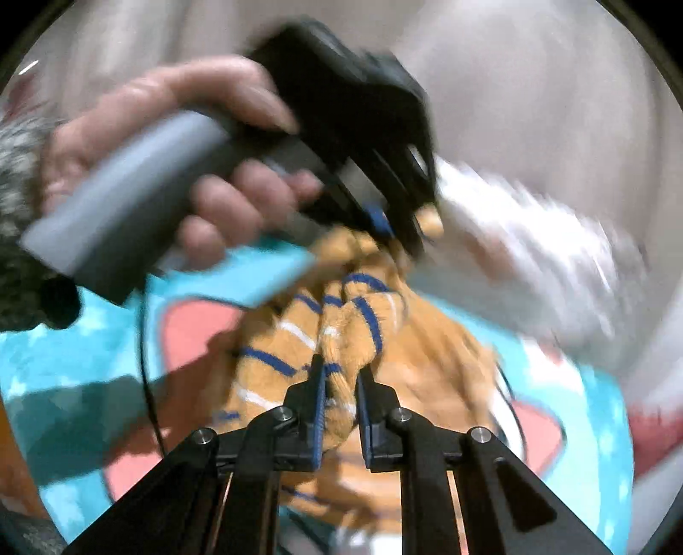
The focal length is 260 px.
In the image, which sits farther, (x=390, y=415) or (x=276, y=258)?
(x=276, y=258)

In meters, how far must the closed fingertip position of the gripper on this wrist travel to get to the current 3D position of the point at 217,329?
0.188

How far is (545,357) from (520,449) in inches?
7.70

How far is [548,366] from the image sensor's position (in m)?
0.305

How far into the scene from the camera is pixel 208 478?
52 mm

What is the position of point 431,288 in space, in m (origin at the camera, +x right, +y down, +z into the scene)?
(0.144, -0.007, 0.386)

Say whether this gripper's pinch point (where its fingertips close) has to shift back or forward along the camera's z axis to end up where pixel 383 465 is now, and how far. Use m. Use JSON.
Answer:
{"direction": "back", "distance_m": 0.065}

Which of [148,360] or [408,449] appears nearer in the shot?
[408,449]

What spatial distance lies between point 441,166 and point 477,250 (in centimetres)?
12.4

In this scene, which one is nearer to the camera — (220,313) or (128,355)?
(128,355)

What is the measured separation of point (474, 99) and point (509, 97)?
54 millimetres

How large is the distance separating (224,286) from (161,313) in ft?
0.297

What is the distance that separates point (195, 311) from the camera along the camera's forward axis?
274 mm

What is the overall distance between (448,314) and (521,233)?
0.161 meters

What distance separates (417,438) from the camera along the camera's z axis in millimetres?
65

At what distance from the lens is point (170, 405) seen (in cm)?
18.2

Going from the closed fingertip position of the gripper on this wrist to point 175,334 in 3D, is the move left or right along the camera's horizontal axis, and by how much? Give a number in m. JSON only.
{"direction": "left", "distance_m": 0.176}

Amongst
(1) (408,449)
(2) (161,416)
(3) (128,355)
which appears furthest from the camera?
(3) (128,355)

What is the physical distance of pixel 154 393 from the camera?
0.185 meters

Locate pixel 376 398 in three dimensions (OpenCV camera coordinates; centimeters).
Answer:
(1.4, 3.9, 9.0)

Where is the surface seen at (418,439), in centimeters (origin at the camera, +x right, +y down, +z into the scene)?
(2.3, 4.2, 6.5)

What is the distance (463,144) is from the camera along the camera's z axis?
0.293 meters

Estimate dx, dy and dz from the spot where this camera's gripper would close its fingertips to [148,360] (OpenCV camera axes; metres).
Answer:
(-0.192, 0.032, 0.078)

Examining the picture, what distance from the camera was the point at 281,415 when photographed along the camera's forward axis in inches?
3.02

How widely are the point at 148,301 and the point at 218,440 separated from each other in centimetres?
28.3

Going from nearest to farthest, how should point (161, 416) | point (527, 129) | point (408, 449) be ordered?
1. point (408, 449)
2. point (161, 416)
3. point (527, 129)

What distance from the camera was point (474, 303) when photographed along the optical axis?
363 mm
